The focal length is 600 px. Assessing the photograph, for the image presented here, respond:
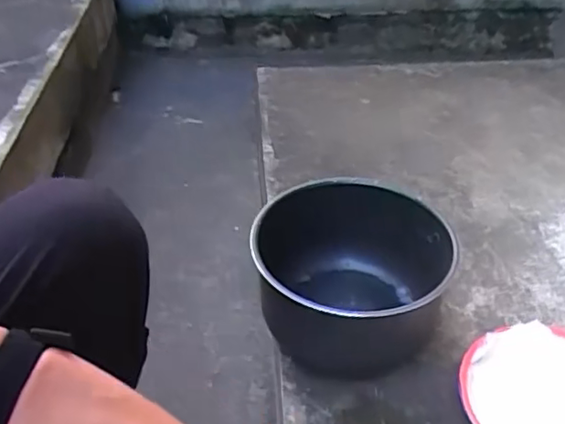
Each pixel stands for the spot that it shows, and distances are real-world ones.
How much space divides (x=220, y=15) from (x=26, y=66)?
0.69 m

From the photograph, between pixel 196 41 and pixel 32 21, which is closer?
pixel 32 21

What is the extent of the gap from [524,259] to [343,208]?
294 mm

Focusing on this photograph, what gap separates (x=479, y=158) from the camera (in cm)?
106.9

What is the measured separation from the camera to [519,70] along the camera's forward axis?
1.40 m

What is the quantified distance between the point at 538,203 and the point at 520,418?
490 mm

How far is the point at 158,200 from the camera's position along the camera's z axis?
1.26 meters

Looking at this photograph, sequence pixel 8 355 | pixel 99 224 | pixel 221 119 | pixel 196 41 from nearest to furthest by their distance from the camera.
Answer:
pixel 8 355
pixel 99 224
pixel 221 119
pixel 196 41

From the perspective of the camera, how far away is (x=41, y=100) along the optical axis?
1.00 m

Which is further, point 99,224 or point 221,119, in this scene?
point 221,119

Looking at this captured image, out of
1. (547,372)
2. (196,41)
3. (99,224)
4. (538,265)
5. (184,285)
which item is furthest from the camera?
(196,41)

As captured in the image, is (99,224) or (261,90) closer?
(99,224)

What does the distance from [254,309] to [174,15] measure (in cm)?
88.4

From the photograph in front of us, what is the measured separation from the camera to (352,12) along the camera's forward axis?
1.76 metres

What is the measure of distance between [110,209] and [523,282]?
2.009 feet

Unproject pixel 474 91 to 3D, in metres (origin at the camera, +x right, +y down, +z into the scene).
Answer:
(0.407, -0.255, 1.275)

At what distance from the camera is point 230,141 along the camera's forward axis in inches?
54.20

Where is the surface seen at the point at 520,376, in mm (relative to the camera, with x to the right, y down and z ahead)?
(240, 166, 604)

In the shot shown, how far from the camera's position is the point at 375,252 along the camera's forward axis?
2.629ft

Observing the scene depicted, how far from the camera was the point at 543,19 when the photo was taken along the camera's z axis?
1900 millimetres

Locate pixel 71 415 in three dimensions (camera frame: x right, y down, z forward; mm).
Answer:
(-105, 101, 299)

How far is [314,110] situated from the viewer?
115.6 cm

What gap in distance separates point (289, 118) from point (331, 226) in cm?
41.7
